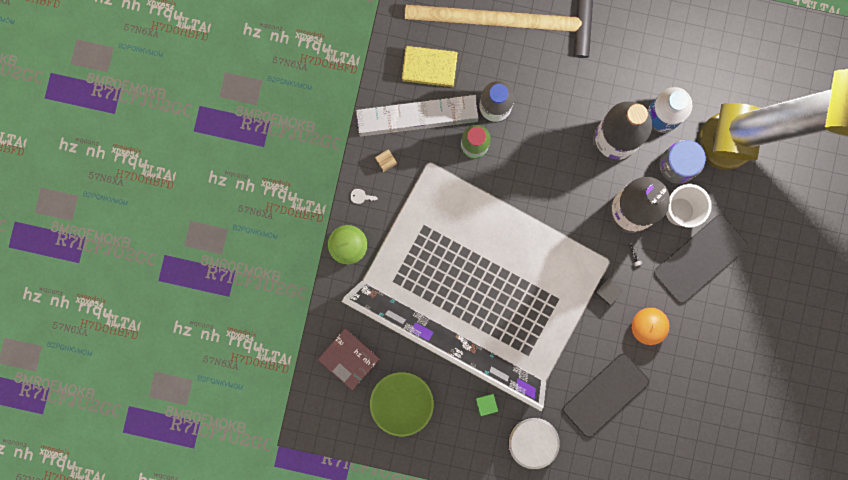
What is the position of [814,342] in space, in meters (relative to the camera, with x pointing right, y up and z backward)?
(0.664, -0.174, -2.754)

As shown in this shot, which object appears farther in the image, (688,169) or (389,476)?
(389,476)

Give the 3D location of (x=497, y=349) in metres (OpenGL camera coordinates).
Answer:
(0.124, -0.185, -2.742)

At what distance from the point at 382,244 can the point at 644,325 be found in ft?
1.515

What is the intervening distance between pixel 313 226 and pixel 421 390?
2.878 ft

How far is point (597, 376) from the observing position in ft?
8.996

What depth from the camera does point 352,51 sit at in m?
3.559

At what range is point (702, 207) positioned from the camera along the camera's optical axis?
2.708 metres

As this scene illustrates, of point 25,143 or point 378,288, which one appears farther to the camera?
point 25,143

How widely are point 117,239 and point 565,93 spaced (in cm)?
120.3

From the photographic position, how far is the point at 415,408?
8.998 ft

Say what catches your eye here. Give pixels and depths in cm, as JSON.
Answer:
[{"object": "bottle", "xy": [622, 131], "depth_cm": 255.4}, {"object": "sponge", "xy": [429, 66], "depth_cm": 275.7}]

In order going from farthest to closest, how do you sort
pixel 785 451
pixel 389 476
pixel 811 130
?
pixel 389 476 > pixel 785 451 > pixel 811 130

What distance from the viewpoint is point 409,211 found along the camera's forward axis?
9.051 ft

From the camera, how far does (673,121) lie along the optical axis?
104.79 inches

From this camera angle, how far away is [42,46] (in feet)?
11.683

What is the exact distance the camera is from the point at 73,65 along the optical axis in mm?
3558

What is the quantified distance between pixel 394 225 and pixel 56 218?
1.081 m
